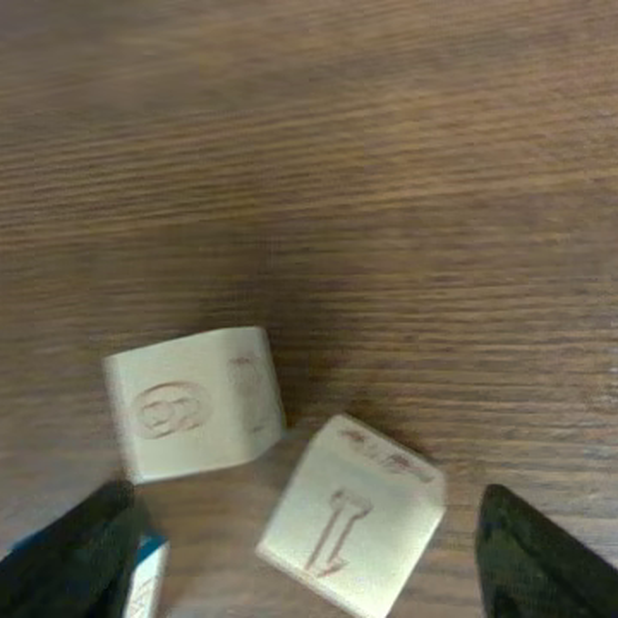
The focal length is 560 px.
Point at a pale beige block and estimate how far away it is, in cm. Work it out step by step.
Pixel: (356, 517)
Opposite edges: (291, 481), (419, 554)
Span in pixels = √((419 − 291)² + (554 − 481)²) = 147 px
Real span ≈ 3.1 cm
Depth = focal length × real span ÷ span in pixels = 560 × 3.1 ÷ 147 = 11.8 cm
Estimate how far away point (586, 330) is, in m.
0.14
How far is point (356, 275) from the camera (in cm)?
15.2
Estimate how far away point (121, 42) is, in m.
0.17
